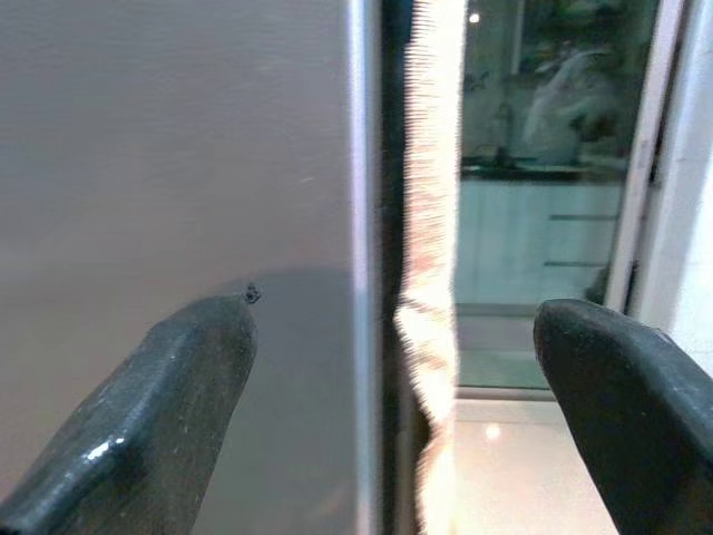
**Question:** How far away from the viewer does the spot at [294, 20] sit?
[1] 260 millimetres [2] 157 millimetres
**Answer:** 2

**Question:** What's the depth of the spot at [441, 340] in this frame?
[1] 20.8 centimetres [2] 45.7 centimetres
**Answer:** 1

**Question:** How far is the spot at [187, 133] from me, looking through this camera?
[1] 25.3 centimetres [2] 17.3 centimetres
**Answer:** 2

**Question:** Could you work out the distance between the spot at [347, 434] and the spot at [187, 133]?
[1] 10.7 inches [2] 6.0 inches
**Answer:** 2

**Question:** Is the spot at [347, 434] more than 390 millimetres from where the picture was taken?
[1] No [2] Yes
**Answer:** 1

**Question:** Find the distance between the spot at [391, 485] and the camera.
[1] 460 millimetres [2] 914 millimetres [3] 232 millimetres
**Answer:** 3

